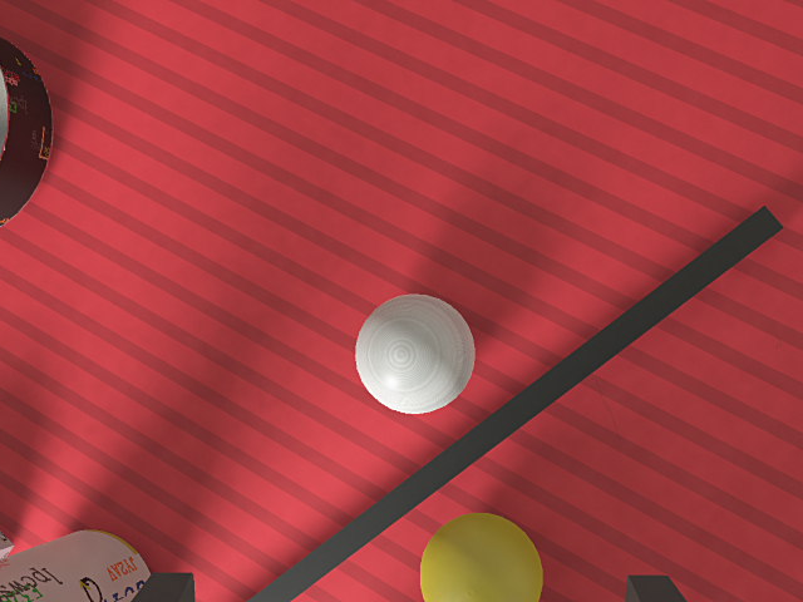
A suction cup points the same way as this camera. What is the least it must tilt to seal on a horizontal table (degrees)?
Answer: approximately 14°
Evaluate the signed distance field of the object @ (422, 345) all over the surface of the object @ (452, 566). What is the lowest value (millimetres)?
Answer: approximately 35 millimeters
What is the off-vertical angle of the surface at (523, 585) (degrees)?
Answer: approximately 38°
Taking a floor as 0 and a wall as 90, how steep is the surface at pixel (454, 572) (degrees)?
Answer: approximately 23°
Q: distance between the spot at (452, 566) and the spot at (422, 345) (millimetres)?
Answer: approximately 68 millimeters
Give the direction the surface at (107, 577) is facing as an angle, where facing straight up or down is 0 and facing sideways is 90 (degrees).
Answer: approximately 90°
